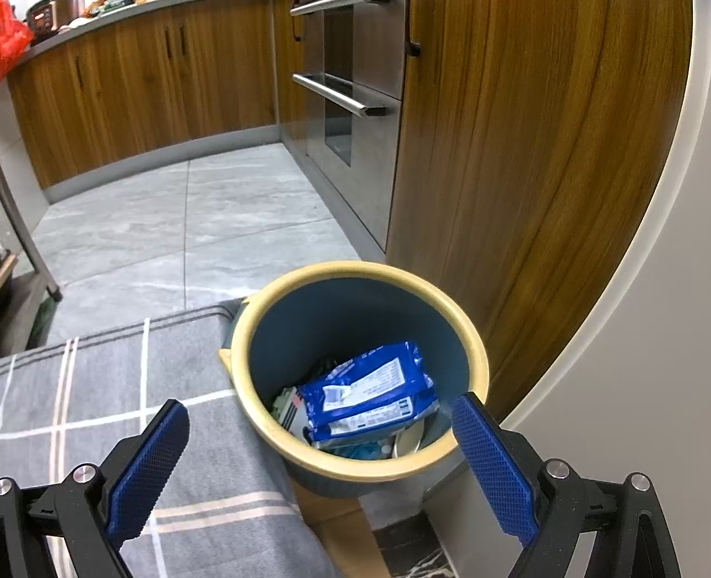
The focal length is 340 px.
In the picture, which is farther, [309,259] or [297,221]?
[297,221]

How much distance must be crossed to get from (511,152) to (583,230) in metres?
0.12

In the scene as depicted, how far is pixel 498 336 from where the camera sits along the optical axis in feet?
1.32

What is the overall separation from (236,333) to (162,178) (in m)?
1.26

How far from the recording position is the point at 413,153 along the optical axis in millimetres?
494

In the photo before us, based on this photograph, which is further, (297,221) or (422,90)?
(297,221)

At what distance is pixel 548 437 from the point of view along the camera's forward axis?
7.88 inches

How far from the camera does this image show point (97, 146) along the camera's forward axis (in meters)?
1.08

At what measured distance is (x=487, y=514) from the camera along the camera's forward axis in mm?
277

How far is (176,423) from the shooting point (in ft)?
0.28

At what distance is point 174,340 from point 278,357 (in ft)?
0.43

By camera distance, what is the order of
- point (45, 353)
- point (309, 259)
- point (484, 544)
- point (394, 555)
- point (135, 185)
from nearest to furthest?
1. point (484, 544)
2. point (45, 353)
3. point (394, 555)
4. point (309, 259)
5. point (135, 185)

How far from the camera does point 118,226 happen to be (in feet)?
3.14

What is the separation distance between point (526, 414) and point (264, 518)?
9.01 inches

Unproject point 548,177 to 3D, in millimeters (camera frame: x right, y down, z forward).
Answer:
(187, -108, 274)

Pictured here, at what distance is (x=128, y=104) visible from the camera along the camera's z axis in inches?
40.93

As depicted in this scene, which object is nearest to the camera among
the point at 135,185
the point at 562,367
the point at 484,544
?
the point at 562,367

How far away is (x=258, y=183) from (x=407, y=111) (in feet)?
2.71

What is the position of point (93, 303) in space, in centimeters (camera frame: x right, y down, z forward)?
(-67.6, 3.0, 68.8)

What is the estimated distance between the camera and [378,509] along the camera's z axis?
43.2cm

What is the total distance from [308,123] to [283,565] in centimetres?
109.1

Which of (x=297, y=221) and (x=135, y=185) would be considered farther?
(x=135, y=185)

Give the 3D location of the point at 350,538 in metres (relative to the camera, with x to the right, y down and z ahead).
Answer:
(0.002, 0.354, 0.388)
